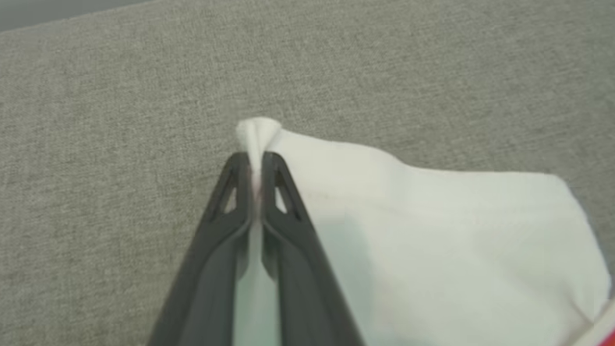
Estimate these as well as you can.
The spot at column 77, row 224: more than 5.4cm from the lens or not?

Yes.

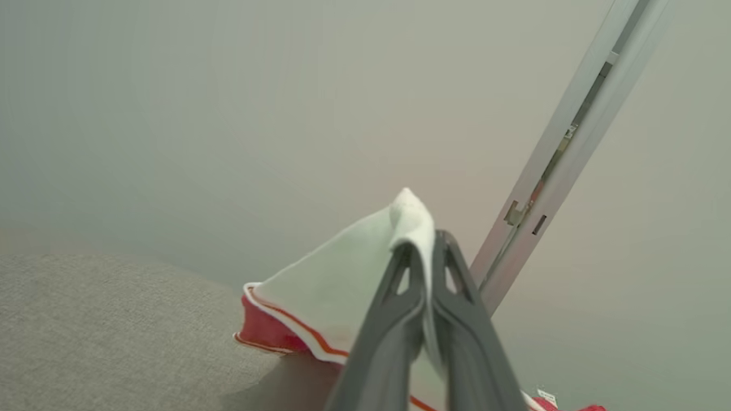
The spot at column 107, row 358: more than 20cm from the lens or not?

Yes.

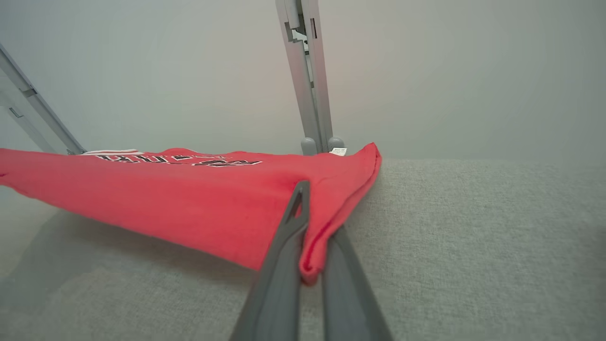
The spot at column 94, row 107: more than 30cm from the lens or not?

Yes.

